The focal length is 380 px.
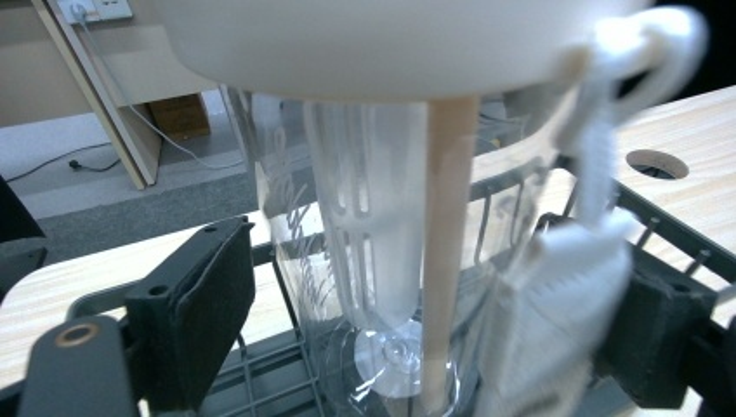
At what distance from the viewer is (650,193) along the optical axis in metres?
0.33

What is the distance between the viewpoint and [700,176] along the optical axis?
349 millimetres

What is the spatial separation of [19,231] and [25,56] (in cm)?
54.0

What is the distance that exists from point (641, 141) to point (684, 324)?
42.3 cm

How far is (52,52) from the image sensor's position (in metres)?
1.14

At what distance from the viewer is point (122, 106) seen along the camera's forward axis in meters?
1.35

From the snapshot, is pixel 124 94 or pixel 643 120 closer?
pixel 643 120

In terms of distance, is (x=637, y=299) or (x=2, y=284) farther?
(x=2, y=284)

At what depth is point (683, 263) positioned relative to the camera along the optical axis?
27.1cm

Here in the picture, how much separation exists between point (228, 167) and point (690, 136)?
1483 mm

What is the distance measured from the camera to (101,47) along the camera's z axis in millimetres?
1178

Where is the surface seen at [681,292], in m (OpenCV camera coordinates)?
(0.052, 0.014, 0.062)

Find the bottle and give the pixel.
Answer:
(382, 261)

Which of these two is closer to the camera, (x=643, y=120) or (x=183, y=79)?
(x=643, y=120)

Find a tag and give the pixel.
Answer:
[563,304]

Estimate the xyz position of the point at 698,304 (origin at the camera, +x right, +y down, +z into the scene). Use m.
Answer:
(0.054, 0.016, 0.061)

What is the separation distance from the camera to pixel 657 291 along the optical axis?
63 mm

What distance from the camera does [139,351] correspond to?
0.200ft
